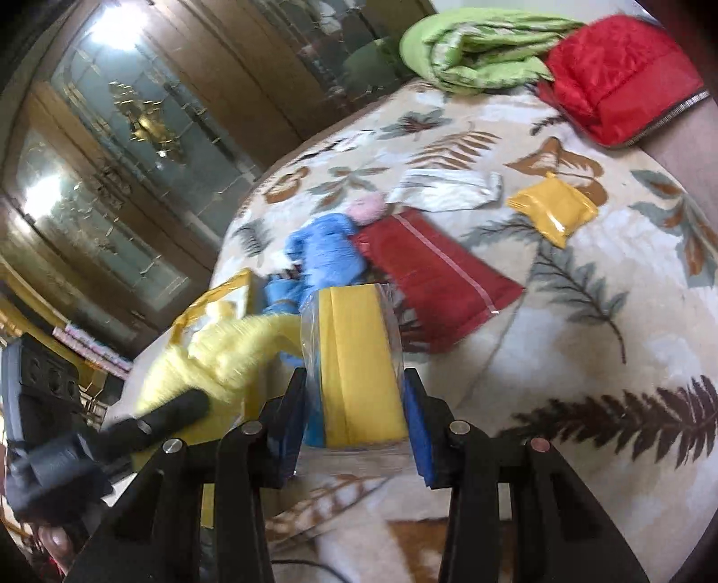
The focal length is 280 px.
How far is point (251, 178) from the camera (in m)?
1.072
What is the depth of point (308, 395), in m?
0.112
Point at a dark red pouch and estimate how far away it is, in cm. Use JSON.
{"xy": [452, 290], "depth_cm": 19.2}
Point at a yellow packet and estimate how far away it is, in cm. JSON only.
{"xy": [557, 209], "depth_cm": 17.5}
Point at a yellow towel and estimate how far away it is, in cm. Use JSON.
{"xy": [360, 391], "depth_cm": 10.7}
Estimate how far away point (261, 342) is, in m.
0.138
